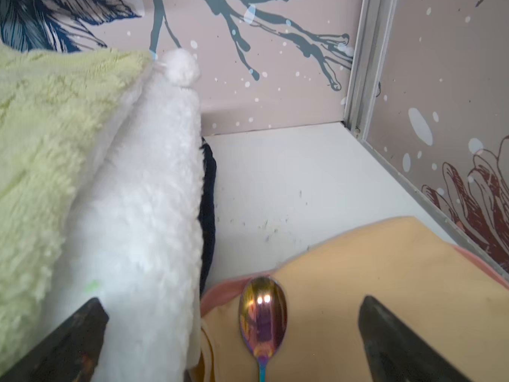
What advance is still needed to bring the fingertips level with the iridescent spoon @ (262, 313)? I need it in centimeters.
The iridescent spoon @ (262, 313): 6.7 centimeters.

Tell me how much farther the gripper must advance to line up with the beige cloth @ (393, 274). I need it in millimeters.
About 102 millimeters along the axis.

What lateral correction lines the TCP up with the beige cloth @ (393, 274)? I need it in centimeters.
Approximately 14.7 centimeters to the right.

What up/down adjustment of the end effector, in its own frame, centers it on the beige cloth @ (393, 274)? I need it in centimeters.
It's 9.6 centimeters down in the gripper's frame.

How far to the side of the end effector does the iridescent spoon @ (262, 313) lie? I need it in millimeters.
Just about 26 millimeters to the right.

